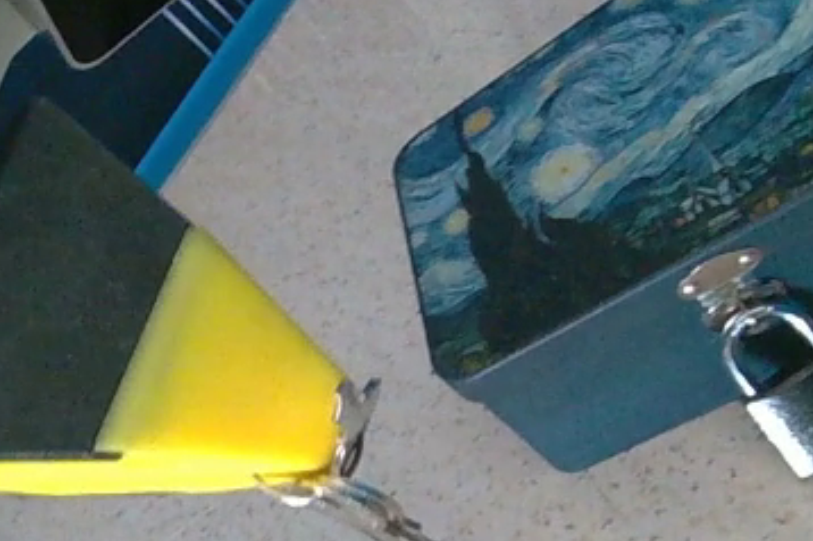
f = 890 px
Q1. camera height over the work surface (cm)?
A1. ~26.7 cm

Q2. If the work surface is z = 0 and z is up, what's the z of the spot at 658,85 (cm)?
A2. ~7.6 cm

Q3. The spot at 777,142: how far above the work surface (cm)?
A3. ~7.5 cm

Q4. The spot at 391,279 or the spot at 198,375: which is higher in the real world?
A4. the spot at 198,375

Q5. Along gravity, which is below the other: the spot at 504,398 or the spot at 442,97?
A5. the spot at 442,97

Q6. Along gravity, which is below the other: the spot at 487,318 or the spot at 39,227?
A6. the spot at 487,318

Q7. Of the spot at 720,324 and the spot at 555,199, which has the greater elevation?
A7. the spot at 555,199

